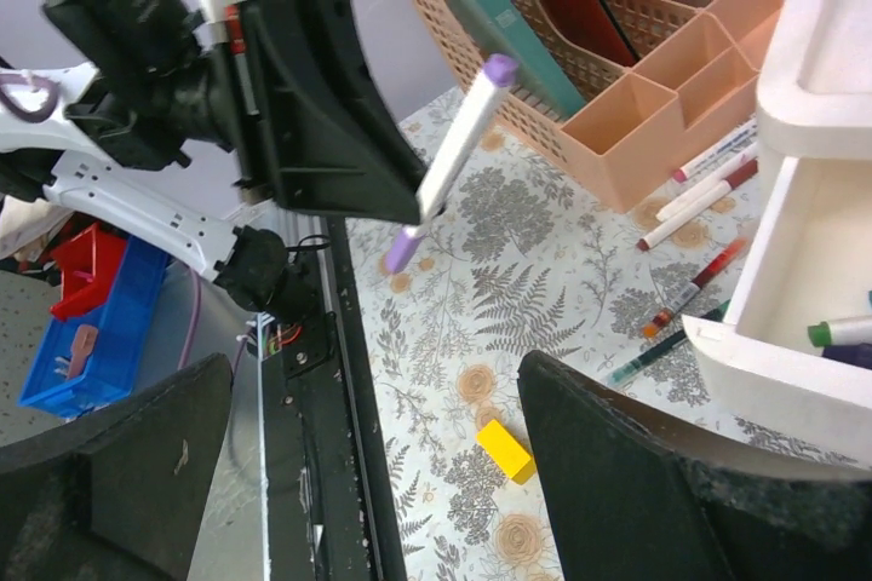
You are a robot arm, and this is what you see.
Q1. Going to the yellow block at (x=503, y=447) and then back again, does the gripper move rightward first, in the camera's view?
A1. Yes

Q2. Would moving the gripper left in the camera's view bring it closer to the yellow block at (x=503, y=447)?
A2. No

